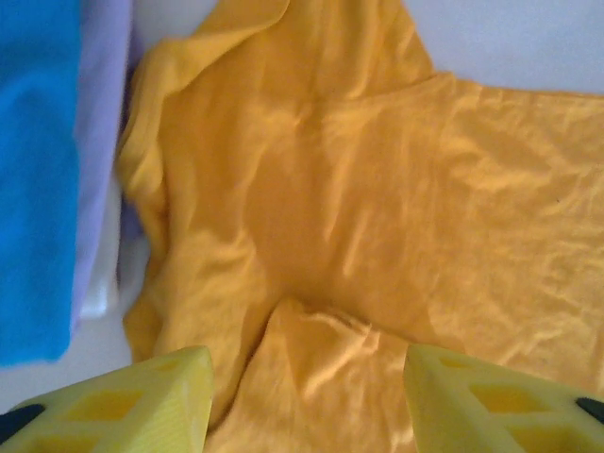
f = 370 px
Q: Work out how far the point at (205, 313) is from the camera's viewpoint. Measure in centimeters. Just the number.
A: 19.6
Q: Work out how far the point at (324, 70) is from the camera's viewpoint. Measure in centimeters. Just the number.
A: 20.6
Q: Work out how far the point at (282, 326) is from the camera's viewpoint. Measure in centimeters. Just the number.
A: 21.6
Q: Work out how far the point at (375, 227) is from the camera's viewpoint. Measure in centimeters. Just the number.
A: 22.7
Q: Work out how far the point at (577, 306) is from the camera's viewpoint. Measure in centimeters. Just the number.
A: 27.9
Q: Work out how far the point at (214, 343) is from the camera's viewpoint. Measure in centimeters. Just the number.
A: 20.3
